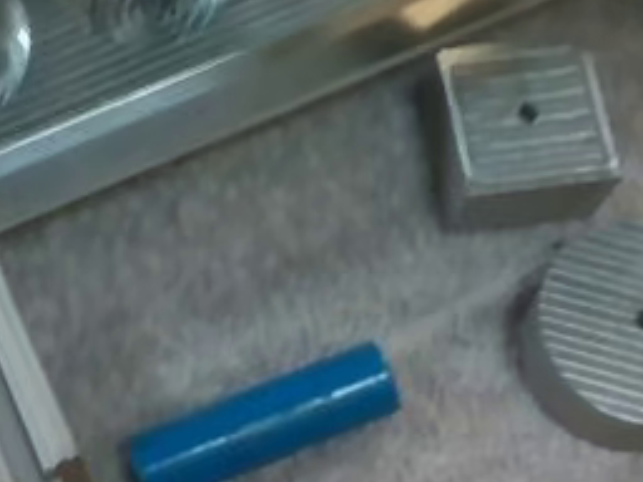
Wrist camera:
What is the maximum extent of the spare cylinder (millimetres)?
Answer: 66 mm.
How far from the camera would you say the spare cylinder is (millimetres)?
Answer: 360 mm.
In this image, is the spare cylinder narrower than 7 mm? (Y/N)
Answer: N.
